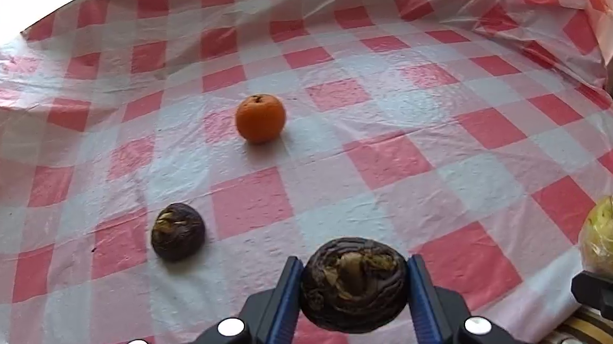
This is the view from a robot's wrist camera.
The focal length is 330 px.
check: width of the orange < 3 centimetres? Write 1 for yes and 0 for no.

0

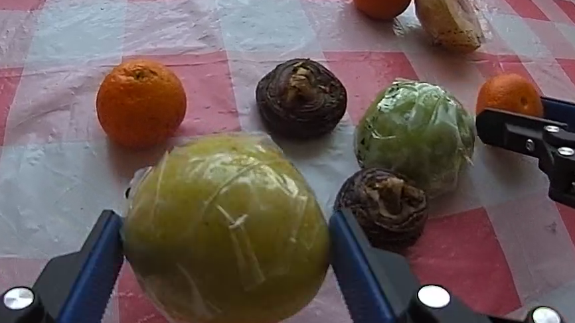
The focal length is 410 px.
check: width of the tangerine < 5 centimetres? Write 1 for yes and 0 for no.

1

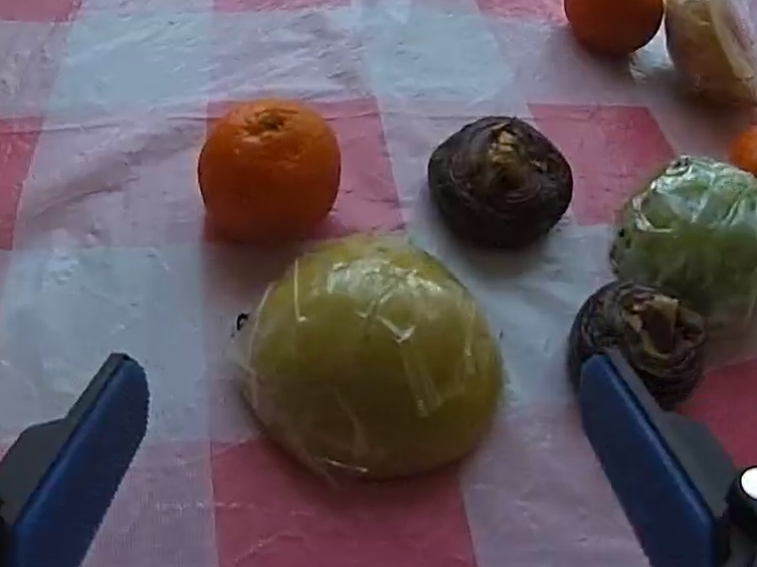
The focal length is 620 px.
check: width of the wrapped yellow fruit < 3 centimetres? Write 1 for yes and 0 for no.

0

